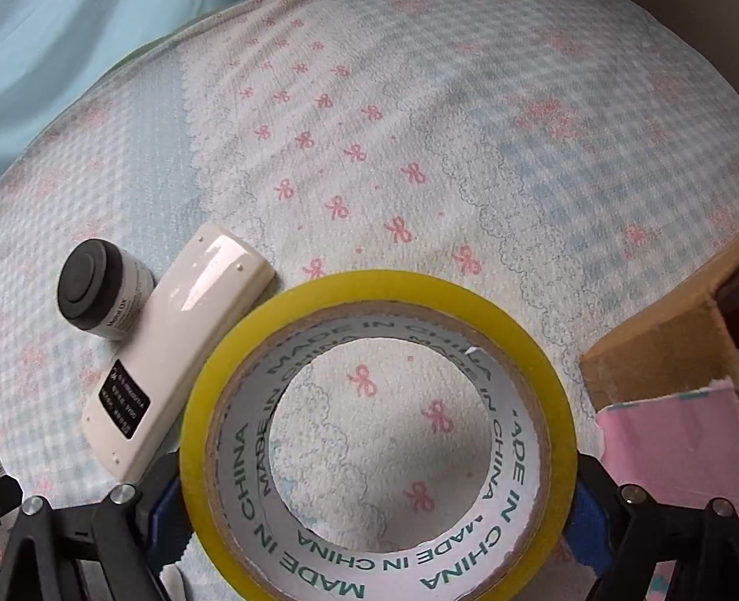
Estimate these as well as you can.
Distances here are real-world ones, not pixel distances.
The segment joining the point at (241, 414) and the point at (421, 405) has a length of 9.5 cm.
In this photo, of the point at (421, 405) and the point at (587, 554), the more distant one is the point at (421, 405).
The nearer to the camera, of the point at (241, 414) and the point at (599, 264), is the point at (241, 414).
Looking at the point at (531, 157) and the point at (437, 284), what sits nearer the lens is the point at (437, 284).
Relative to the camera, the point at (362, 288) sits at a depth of 8.2 cm.
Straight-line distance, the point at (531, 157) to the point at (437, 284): 16.3 cm.
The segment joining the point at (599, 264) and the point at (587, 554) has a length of 15.2 cm.
